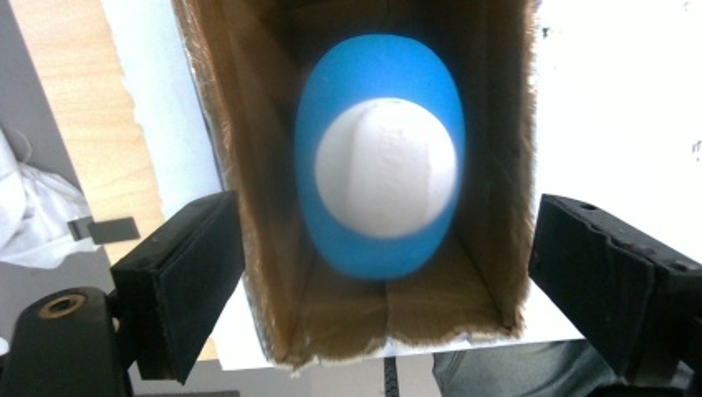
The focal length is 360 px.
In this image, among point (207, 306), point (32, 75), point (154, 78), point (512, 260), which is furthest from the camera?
point (32, 75)

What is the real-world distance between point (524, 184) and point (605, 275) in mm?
42

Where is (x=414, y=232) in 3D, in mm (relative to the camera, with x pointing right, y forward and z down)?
(19, 109, 10)

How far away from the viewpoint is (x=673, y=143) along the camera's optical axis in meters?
0.263

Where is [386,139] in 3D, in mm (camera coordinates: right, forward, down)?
(9, 97, -16)

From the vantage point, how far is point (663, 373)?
0.222 feet

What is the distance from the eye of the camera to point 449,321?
0.443ft

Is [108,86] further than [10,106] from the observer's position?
No

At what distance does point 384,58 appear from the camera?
105 mm

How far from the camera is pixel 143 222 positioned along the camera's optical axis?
0.321 meters

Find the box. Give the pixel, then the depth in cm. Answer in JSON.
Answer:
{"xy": [489, 166], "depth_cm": 13.3}

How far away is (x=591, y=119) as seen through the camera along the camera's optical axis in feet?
0.854

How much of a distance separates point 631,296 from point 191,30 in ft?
0.407

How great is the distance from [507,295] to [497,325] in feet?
0.038

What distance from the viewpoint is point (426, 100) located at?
10.0 cm

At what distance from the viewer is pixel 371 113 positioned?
9.6 cm

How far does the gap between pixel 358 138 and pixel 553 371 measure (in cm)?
51.2

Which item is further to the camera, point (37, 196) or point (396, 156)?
point (37, 196)
